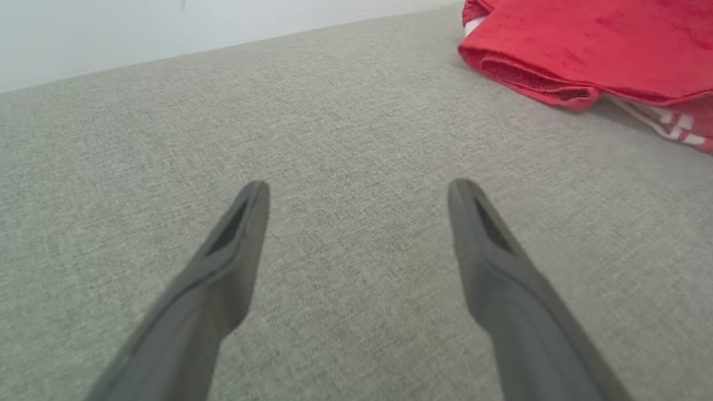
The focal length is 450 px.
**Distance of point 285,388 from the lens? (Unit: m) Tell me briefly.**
The camera is 0.123 m from point 285,388.

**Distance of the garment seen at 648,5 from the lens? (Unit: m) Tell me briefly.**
The camera is 0.261 m from the garment seen at 648,5.

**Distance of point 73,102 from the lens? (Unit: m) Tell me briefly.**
The camera is 0.234 m from point 73,102.

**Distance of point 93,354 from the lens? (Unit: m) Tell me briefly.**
The camera is 0.124 m from point 93,354.

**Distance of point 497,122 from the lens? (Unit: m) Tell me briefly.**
The camera is 0.238 m from point 497,122.

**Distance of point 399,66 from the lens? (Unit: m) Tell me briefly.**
The camera is 0.291 m from point 399,66.

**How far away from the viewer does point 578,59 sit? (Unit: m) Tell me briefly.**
I'd say 0.261 m.

